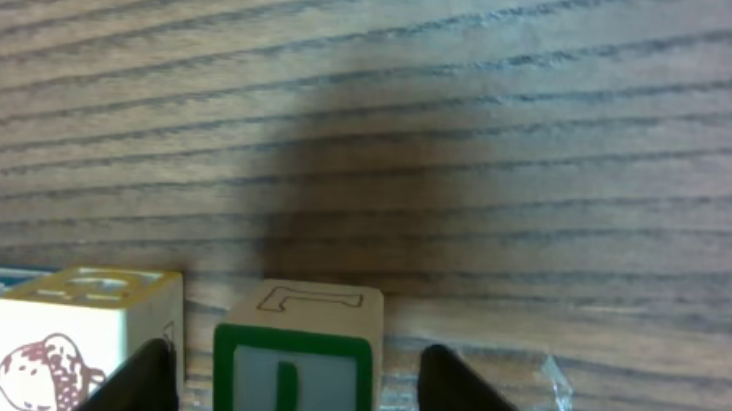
**Question:** Give me the depth of the green-edged cube at (x=295, y=381).
Options: 9.3 centimetres | 5.5 centimetres
**Answer:** 9.3 centimetres

